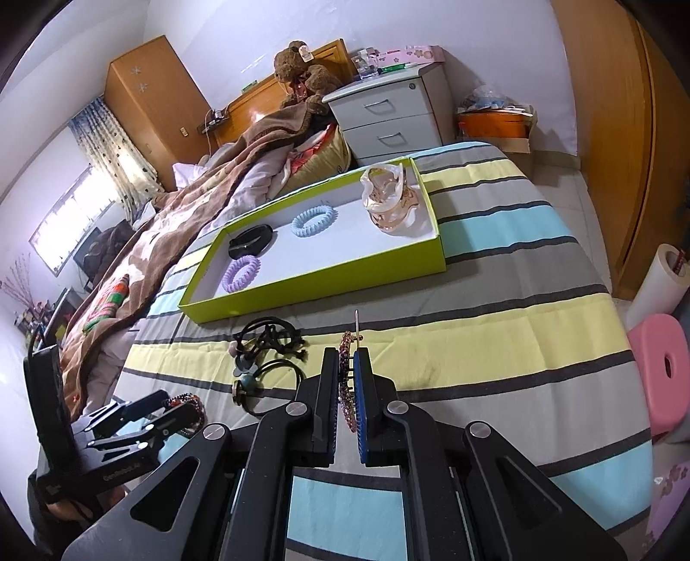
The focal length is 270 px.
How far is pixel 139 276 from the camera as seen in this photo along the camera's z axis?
759 millimetres

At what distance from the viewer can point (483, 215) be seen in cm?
20.7

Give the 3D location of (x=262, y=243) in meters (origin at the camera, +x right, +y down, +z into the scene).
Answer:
(-0.099, -0.058, 0.315)

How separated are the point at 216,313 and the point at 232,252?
9.8 cm

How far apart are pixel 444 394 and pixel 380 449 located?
8.3 cm

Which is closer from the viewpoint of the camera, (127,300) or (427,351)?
(427,351)

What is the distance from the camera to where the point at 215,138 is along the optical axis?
72.82 inches

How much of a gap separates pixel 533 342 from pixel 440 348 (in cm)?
5.9

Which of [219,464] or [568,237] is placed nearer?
[219,464]

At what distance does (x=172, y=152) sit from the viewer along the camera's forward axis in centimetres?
162.5

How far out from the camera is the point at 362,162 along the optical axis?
3.400 ft

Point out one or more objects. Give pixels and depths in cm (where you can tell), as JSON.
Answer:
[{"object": "green box", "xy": [311, 289], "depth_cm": 21.3}, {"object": "pink beaded ornament", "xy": [345, 380]}]

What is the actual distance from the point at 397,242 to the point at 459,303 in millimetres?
85

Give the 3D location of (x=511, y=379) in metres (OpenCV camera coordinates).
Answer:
(0.093, 0.050, 0.119)

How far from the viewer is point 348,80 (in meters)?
1.008

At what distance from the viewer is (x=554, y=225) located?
6.47 inches

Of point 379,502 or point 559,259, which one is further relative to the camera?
point 559,259

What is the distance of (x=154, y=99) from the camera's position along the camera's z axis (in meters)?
1.323
